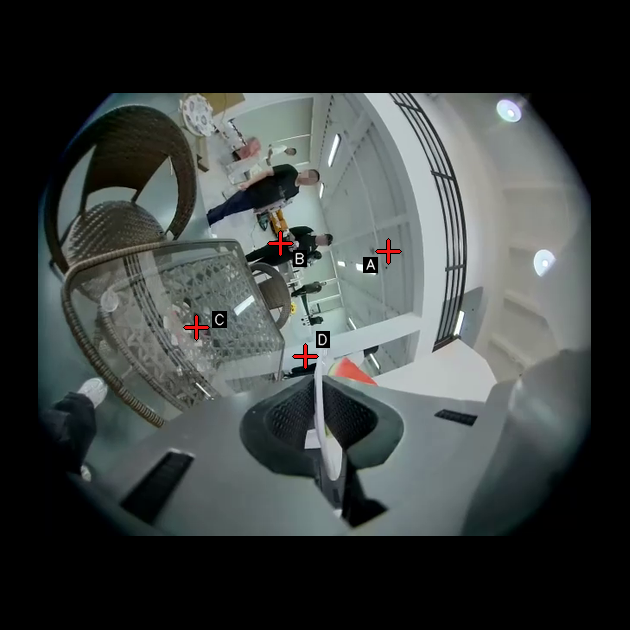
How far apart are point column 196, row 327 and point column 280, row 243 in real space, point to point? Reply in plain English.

About 201 cm apart.

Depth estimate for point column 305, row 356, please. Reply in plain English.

167 cm.

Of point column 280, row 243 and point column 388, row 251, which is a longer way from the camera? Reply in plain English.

Point column 388, row 251 is the farther one.

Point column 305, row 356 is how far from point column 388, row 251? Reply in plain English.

Approximately 249 cm.

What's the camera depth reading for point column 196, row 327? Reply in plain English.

It's about 24 cm away.

